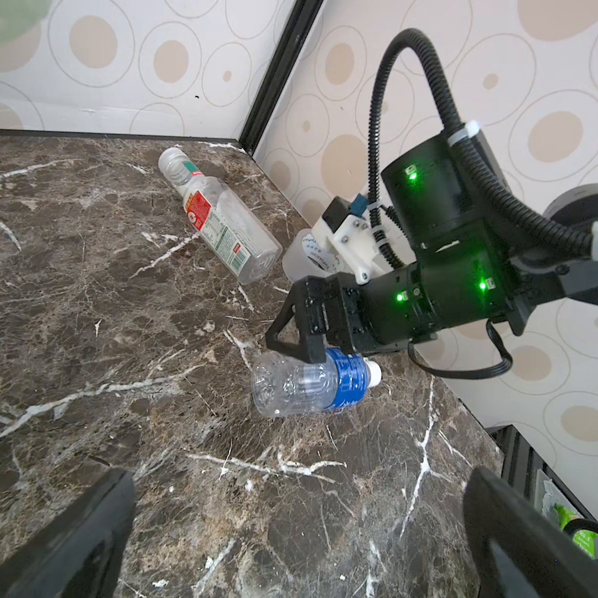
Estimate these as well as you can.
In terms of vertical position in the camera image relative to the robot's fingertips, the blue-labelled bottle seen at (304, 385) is further up.
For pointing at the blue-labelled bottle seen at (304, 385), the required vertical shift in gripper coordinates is down.
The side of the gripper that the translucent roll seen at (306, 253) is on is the right.
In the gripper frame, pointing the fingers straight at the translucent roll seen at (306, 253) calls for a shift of 21mm right and 85mm down.
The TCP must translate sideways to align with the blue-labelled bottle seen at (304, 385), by 10mm right.
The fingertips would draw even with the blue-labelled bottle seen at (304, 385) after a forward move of 187mm.
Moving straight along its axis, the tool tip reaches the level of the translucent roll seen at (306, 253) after 431mm.
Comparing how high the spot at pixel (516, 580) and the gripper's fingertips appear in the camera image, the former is lower.
